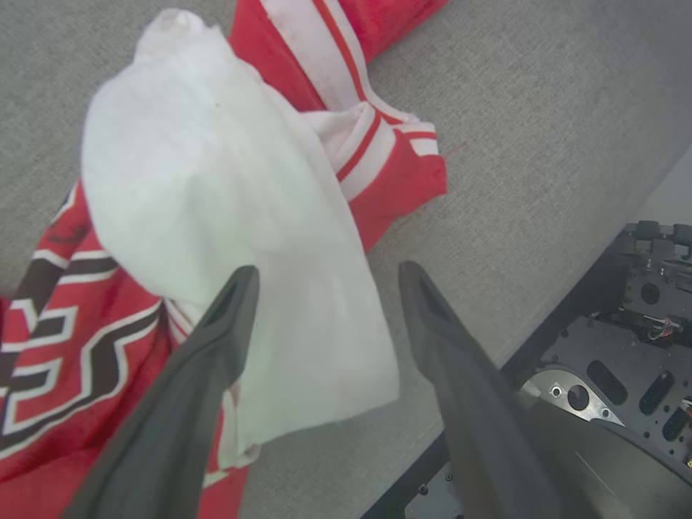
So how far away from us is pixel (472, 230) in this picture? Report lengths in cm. Depth: 17.0 centimetres.
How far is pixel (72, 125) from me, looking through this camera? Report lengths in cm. Depth: 14.4 centimetres.
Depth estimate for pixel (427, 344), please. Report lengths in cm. I'd estimate 8.3 centimetres.
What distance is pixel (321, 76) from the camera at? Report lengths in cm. I'd say 12.0 centimetres.
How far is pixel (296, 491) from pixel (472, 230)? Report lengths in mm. Roughly 146 millimetres in a straight line.
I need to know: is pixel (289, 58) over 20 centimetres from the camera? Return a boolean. False
